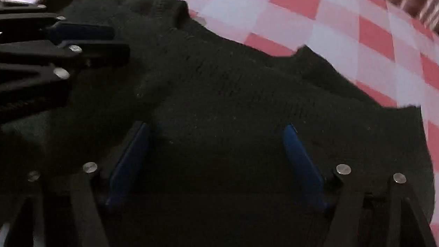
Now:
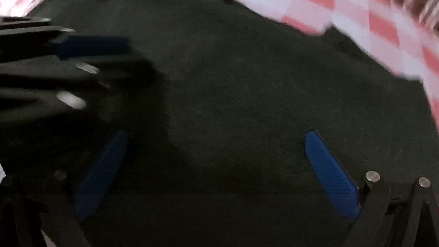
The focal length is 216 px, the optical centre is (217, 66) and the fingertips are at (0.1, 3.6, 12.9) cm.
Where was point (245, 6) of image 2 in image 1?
[203, 24]
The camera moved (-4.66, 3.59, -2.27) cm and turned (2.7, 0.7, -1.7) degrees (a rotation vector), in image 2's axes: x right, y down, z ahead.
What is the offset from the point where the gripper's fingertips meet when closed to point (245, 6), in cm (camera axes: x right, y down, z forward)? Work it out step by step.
Same point in image 1: (203, 24)
Lens distortion: small
With the camera's turn undone = (203, 24) rotated by (-2.7, -0.7, 1.7) degrees = (202, 34)
Shift in x = 202 - 245 = -43 px
Pixels from centre = 202 - 217 = -15 px
Depth = (focal length * move right - pixels from centre * move ahead) / shift = (216 * (-4.66) - (-15) * (-2.27)) / (-43) = (-1006.56 - 34.05) / (-43) = -1040.61 / (-43) = 24.2 cm
Right of the camera ~ 3.3 cm
Down from the camera ~ -7.0 cm
Offset = (right, down, depth) - fingertips = (3.3, -7.0, 24.2) - (0.1, 3.6, 12.9) = (3.2, -10.6, 11.3) cm
Is that point where the fingertips would close? no
